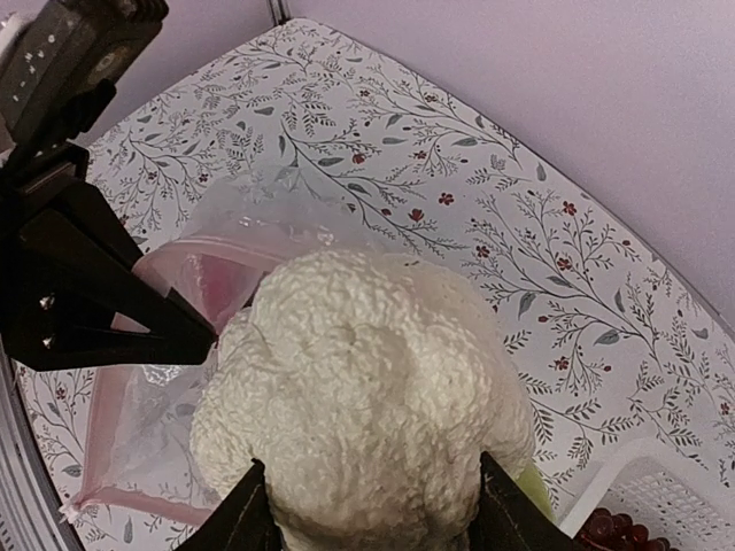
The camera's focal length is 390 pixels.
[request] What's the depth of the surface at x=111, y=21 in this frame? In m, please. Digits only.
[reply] 0.067
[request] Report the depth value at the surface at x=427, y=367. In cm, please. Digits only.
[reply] 8.1
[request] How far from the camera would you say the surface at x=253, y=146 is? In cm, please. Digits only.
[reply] 48.3
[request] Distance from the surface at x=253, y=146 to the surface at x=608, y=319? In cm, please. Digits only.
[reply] 47.1
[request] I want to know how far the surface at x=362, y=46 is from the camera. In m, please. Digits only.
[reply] 0.570
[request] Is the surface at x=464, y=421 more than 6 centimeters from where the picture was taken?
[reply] Yes
